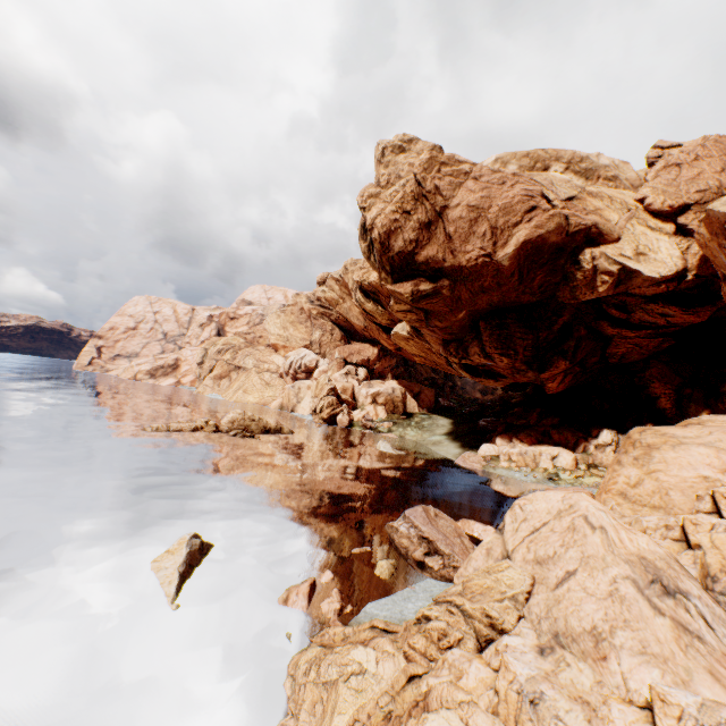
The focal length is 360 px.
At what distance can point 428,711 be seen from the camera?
20.9 feet

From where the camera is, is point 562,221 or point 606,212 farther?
point 606,212

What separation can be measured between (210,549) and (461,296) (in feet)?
105

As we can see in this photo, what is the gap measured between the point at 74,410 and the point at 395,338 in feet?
152

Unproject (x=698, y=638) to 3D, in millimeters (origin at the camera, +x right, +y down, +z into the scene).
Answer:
(5566, 4568, 6027)

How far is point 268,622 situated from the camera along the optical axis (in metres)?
11.6

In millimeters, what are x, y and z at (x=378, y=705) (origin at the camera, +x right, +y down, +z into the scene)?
(287, 6408, 6801)

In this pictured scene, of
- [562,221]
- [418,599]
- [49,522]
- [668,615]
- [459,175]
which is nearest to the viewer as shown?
[668,615]

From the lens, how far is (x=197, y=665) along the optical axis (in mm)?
9594

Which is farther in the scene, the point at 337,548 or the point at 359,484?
the point at 359,484

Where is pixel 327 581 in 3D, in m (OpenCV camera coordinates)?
(-1.42, 8.66, 14.40)

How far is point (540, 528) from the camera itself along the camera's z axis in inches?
338

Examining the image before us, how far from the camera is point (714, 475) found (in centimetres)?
948

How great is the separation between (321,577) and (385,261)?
32.9 metres

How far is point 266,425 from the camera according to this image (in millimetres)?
44438

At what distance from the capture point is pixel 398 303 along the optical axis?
1700 inches

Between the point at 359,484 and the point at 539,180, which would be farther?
the point at 539,180

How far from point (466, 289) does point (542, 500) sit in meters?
30.6

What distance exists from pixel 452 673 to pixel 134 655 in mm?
8383

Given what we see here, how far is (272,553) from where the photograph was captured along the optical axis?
16016 mm

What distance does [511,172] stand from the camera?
3556 centimetres

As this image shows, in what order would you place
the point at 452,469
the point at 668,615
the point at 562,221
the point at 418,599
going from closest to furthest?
1. the point at 668,615
2. the point at 418,599
3. the point at 562,221
4. the point at 452,469

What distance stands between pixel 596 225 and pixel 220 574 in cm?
4037
